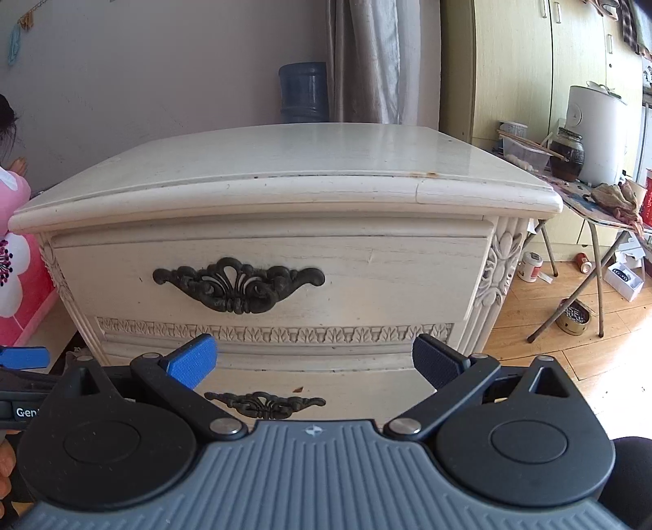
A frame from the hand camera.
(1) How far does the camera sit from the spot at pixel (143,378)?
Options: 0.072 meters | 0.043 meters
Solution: 0.072 meters
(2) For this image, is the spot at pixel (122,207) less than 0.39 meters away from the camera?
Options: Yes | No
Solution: Yes
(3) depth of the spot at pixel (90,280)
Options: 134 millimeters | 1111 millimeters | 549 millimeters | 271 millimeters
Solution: 271 millimeters
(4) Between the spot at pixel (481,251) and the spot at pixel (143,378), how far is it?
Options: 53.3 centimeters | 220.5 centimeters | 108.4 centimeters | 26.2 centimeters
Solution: 26.2 centimeters
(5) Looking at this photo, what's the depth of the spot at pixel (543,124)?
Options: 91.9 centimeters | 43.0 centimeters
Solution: 91.9 centimeters
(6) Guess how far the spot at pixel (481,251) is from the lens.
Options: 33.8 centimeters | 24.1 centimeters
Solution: 24.1 centimeters
